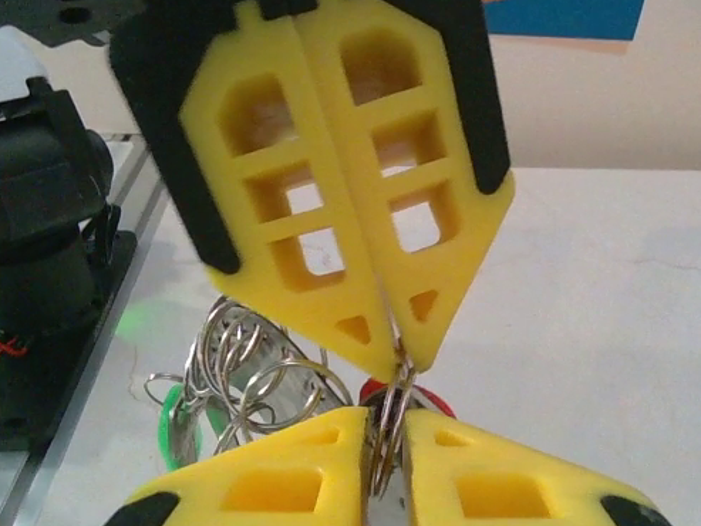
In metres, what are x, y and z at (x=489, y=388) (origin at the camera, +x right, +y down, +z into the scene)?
(0.086, 0.077, 0.345)

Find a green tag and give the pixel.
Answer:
(171,428)

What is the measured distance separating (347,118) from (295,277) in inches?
1.10

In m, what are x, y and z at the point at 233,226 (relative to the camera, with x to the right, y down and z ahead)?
(-0.018, -0.006, 0.087)

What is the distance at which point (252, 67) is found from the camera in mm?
78

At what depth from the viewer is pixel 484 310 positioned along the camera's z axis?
0.405m

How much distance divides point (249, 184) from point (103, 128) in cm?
61.5

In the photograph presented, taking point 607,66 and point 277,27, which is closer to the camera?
point 277,27

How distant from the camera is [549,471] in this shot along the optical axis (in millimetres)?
70

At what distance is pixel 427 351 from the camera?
0.097 metres

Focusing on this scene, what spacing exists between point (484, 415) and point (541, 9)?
0.457 meters

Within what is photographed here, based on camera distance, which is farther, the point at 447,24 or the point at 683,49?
the point at 683,49

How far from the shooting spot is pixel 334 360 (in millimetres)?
358

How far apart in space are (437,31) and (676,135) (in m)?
0.731

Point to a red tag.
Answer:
[438,404]

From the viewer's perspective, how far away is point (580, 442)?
1.030 feet

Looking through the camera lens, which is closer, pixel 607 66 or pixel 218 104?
pixel 218 104

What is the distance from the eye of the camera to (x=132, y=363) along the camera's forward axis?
1.158 feet

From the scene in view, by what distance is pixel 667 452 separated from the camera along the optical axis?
309mm
